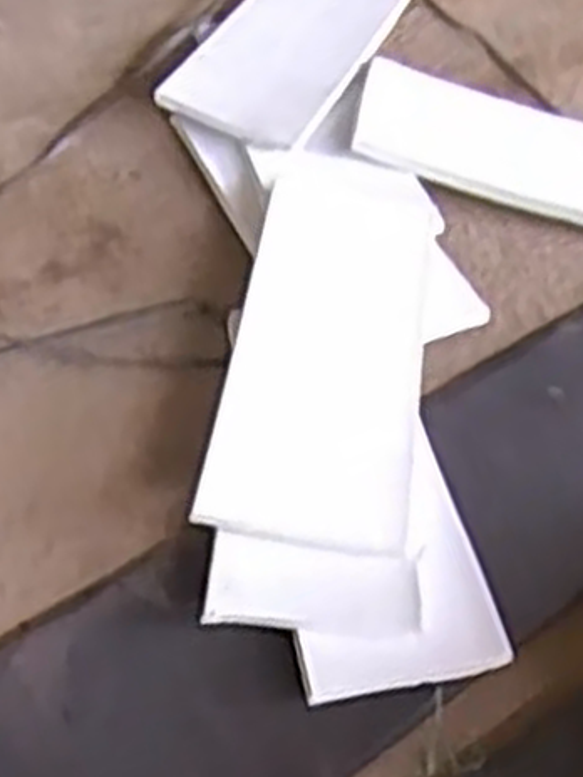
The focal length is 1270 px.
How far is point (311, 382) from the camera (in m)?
0.817
